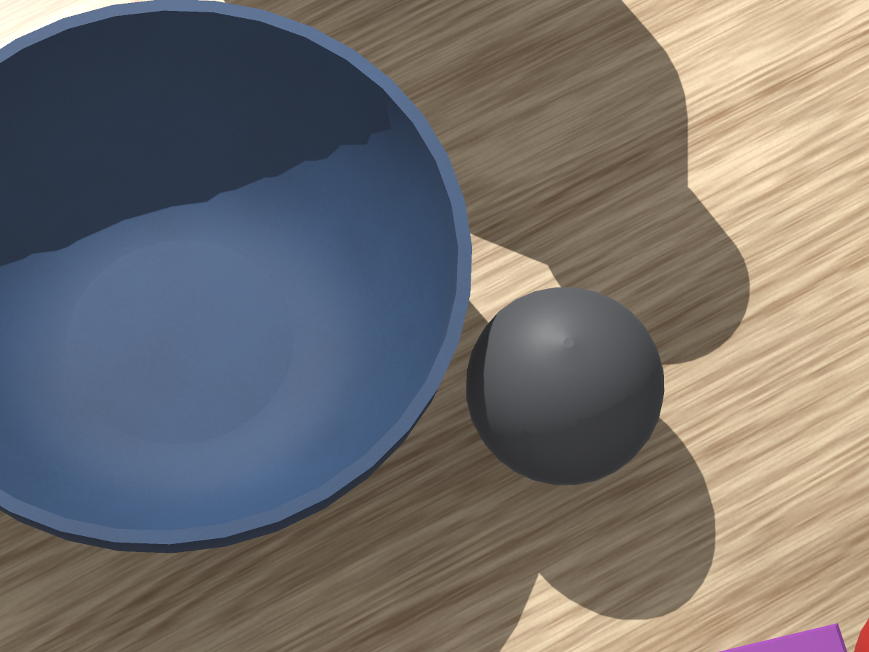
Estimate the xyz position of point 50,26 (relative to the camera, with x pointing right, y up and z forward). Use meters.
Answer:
(-0.085, 0.066, 0.686)

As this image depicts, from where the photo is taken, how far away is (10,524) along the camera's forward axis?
681 millimetres

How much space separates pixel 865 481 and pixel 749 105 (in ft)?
0.320

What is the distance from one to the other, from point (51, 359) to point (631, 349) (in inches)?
5.20

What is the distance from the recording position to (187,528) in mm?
634

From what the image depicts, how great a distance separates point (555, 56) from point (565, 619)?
14.1cm

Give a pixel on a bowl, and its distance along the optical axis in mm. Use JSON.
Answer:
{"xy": [212, 274], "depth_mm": 704}

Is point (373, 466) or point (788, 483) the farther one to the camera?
point (788, 483)

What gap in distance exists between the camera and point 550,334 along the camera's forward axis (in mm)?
655

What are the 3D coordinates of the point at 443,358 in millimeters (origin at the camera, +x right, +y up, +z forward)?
(2, -7, 651)

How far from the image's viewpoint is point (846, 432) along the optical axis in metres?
0.691

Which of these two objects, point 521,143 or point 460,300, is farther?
point 521,143

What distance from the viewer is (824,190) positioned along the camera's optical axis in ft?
2.355

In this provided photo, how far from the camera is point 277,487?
67.2 cm

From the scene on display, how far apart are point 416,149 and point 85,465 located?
0.100 m

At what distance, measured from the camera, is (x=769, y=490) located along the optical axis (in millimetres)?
685

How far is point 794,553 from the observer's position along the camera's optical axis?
0.678m

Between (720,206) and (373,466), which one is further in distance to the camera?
(720,206)
